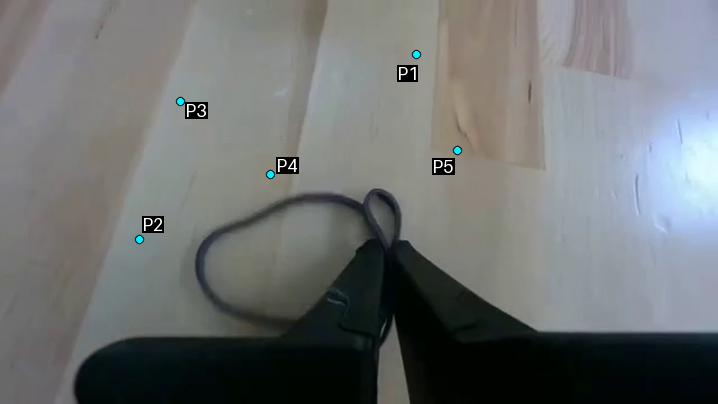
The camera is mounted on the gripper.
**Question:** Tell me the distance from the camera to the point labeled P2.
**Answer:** 4in.

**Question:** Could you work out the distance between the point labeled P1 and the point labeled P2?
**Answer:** 4in

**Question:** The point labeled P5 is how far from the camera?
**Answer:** Maybe 5in.

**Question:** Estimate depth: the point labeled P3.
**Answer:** Its depth is about 4in.

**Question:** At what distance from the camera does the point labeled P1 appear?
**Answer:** Depth: 5in.

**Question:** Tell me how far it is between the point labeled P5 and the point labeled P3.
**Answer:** ~4in

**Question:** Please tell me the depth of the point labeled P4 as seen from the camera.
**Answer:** The point labeled P4 sits about 4in away.

